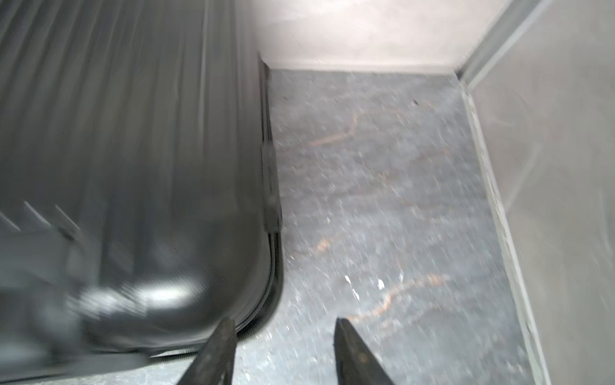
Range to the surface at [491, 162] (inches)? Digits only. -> 17.4
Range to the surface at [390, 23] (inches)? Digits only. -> 17.2
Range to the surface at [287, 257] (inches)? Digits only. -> 13.8
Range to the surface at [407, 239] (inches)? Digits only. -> 14.7
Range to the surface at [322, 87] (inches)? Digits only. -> 18.4
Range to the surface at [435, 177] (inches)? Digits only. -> 16.3
